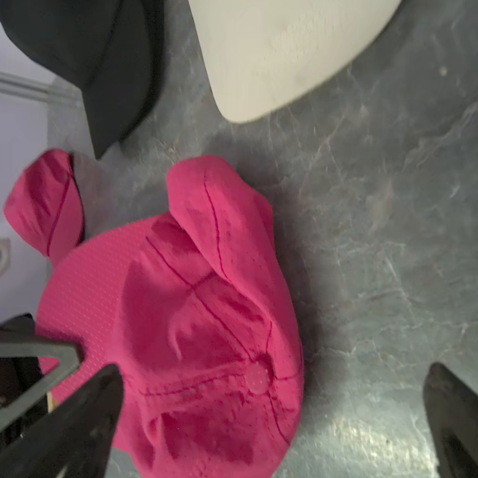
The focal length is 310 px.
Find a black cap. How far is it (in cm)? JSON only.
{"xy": [77, 17], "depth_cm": 29.0}
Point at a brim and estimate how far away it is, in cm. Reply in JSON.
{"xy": [300, 15], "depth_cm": 16.4}
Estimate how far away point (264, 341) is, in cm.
16.4
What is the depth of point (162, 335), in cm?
17.6
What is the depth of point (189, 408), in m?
0.163
